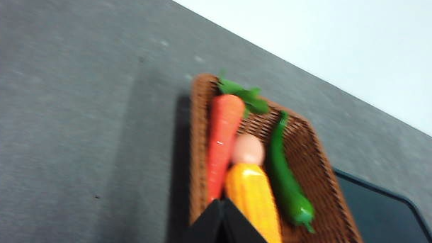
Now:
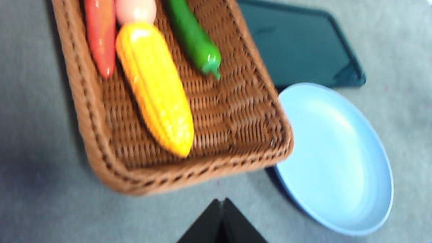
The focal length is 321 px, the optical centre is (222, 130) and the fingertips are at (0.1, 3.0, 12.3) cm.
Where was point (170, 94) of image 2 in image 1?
[268, 231]
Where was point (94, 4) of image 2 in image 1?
[218, 142]
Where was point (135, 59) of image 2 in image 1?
[242, 193]
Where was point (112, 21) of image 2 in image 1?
[227, 159]
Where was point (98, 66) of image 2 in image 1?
[207, 193]
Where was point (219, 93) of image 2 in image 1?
out of view
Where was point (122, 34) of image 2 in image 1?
[234, 170]
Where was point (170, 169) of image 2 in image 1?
out of view
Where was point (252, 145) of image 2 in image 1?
out of view
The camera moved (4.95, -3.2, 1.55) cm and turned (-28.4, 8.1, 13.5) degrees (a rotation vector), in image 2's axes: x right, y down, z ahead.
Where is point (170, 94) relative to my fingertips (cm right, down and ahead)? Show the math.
In image 1: (268, 231)
Lens distortion: small
With the camera's turn undone = (268, 231) rotated by (28.4, -8.1, -13.5) degrees = (224, 61)
Shift in x = 224 - 170 = 54 px
Pixels from centre = 224 - 222 = 2 px
Depth = (focal length * move right - pixels from centre * move ahead) / shift = (321 * 4.95 - 2 * 1.55) / 54 = (1588.95 - 3.1) / 54 = 1585.85 / 54 = 29.4 cm
Right of the camera = (x - centre x) * depth / focal length = (170 - 222) * 29.4 / 321 = -4.8 cm
Down from the camera = (y - centre y) * depth / focal length = (94 - 130) * 29.4 / 321 = -3.3 cm
Offset = (right, down, depth) - fingertips = (-4.8, -3.3, 29.4) - (0.1, 3.0, 12.3) = (-4.9, -6.3, 17.1) cm
Is that point where the fingertips would close? no
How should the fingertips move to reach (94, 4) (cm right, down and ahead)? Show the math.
In image 1: (218, 142)
Lens distortion: small
With the camera's turn undone = (218, 142) rotated by (28.4, -8.1, -13.5) degrees = (151, -21)
Shift in x = 151 - 94 = 57 px
Pixels from centre = 151 - 222 = -71 px
Depth = (focal length * move right - pixels from centre * move ahead) / shift = (321 * 4.95 - (-71) * 1.55) / 57 = (1588.95 - (-110.05)) / 57 = 1699 / 57 = 29.8 cm
Right of the camera ≈ -11.7 cm
Down from the camera ≈ -11.6 cm
Offset = (right, down, depth) - fingertips = (-11.7, -11.6, 29.8) - (0.1, 3.0, 12.3) = (-11.8, -14.6, 17.5) cm
Is that point where the fingertips would close? no
